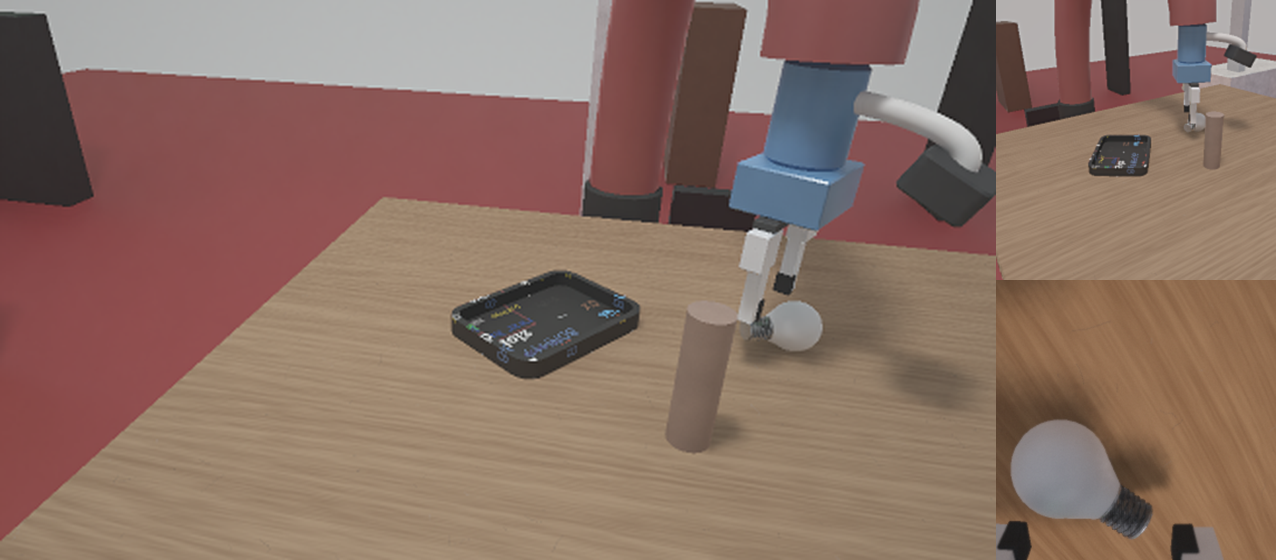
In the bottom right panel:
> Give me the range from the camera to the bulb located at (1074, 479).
0.111 m
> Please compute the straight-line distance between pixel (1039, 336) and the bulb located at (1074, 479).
0.056 m
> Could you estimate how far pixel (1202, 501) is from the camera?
0.155 m
